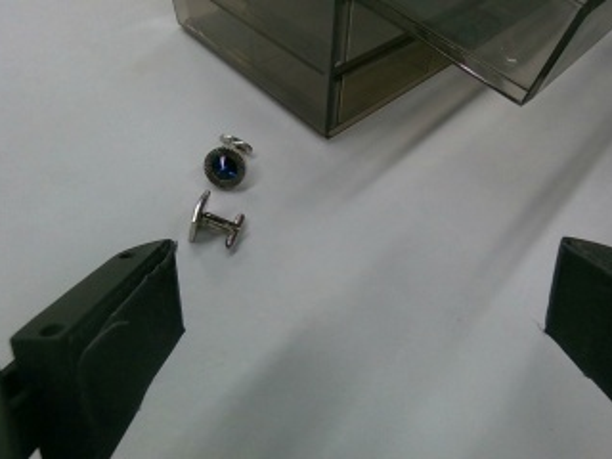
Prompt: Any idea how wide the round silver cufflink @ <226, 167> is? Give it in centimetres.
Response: 1.6 centimetres.

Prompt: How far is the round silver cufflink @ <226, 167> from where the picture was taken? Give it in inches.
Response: 7.0 inches.

